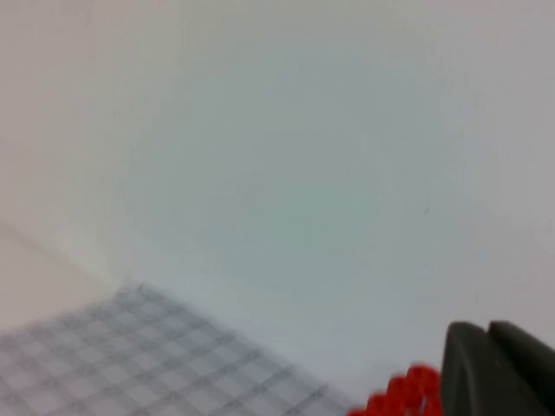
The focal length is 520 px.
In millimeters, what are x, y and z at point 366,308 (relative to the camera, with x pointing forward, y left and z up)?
(518, -94, -93)

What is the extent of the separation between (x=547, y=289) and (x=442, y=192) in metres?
0.109

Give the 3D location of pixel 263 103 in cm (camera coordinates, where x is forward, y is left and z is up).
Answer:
(52.3, 0.8, 11.1)

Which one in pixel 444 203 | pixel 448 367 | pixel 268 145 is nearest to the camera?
pixel 448 367

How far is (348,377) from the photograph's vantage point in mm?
552

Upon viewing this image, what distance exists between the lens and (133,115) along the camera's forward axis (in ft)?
2.101

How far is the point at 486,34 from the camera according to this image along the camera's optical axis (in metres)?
0.388

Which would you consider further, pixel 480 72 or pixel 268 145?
pixel 268 145

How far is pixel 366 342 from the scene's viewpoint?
1.730 ft

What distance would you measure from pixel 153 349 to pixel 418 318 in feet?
1.005

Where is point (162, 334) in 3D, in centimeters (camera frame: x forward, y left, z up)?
(64.6, 13.3, -14.7)

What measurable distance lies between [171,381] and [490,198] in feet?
1.204

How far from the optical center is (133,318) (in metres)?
0.672

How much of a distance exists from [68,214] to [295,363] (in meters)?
0.411

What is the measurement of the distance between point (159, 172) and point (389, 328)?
326 millimetres

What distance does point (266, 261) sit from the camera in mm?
576

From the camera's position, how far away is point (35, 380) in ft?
1.769

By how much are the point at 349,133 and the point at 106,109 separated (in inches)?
13.51

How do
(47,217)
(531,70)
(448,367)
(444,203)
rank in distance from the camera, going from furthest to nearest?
(47,217) > (444,203) > (531,70) > (448,367)

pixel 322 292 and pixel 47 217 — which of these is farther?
pixel 47 217

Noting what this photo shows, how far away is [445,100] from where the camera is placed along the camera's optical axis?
419 millimetres

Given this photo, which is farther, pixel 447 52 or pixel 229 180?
pixel 229 180

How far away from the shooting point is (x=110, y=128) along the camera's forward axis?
0.671 metres
